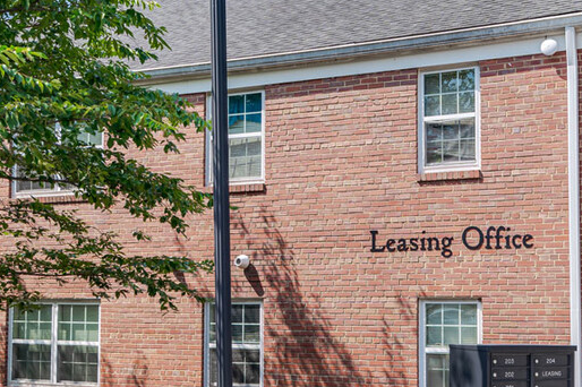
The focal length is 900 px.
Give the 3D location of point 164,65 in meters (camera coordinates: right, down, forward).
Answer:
(-1.99, -2.03, 14.45)

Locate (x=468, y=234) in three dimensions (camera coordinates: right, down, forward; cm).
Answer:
(234, 54, 1173)

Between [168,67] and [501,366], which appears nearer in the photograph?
[501,366]

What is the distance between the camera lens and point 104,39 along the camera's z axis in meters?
10.8

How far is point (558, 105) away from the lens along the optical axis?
1137cm

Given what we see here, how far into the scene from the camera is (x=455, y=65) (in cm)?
1205

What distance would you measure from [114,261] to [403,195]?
394 cm

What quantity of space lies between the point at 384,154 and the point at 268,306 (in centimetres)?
277

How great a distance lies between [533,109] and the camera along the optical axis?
11.5 metres

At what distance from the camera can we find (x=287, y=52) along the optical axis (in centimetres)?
1317

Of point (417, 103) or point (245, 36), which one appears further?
point (245, 36)

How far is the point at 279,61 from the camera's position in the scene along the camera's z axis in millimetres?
13039

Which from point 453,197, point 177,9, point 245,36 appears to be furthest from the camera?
point 177,9

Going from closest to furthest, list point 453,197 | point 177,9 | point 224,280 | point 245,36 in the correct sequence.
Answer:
1. point 224,280
2. point 453,197
3. point 245,36
4. point 177,9

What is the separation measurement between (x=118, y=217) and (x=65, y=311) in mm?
1860

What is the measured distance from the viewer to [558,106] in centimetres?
1138

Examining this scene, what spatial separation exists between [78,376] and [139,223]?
2.69m

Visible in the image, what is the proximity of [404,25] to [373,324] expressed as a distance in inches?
169

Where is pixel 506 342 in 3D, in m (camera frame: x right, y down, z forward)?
(2.80, 1.93, 11.47)

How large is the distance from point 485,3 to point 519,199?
3.04 metres

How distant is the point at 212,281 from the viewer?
44.4ft

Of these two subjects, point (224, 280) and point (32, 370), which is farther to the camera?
point (32, 370)

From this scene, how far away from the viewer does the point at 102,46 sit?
34.6 feet
